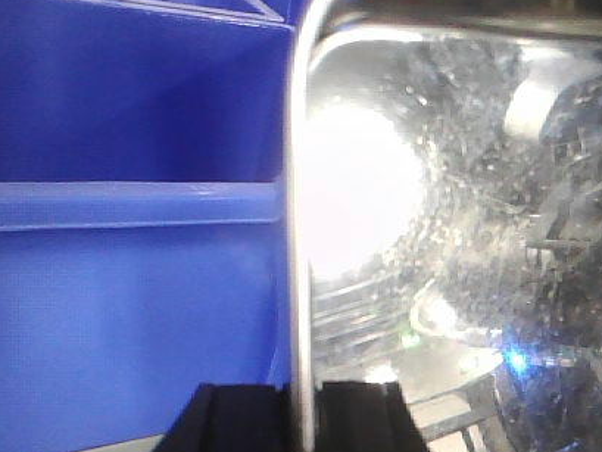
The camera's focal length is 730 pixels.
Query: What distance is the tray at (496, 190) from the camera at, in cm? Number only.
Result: 17.8
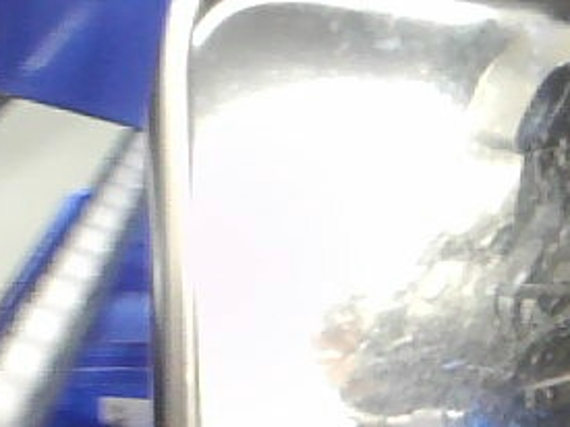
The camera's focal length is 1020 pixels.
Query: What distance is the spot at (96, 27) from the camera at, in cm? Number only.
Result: 73.9
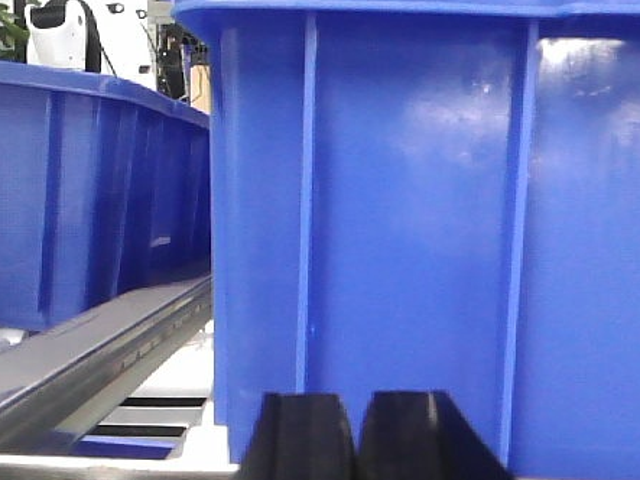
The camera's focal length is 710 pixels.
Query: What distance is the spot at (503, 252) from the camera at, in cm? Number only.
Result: 22.7
